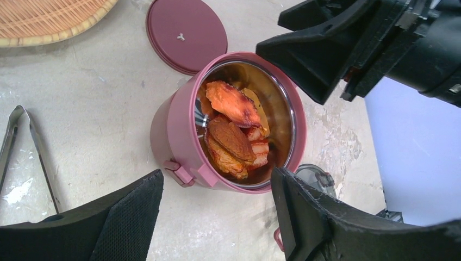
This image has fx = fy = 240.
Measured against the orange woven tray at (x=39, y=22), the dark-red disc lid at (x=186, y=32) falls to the right in the image.
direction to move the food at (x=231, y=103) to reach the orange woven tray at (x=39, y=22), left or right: left
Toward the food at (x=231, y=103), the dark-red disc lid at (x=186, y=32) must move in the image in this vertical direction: down.
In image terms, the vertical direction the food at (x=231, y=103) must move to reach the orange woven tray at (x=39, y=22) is up.
